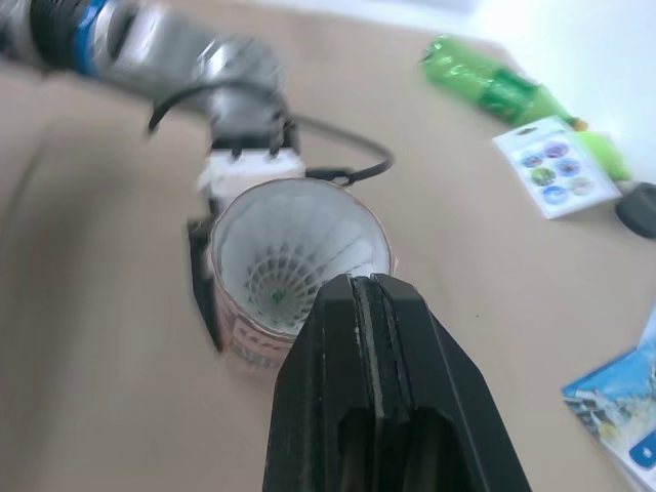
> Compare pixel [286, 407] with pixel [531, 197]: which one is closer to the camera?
pixel [286, 407]
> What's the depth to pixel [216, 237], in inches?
5.6 inches
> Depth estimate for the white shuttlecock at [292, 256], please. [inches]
6.7 inches
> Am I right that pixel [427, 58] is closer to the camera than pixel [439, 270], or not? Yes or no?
no
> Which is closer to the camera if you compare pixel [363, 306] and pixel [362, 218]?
pixel [363, 306]
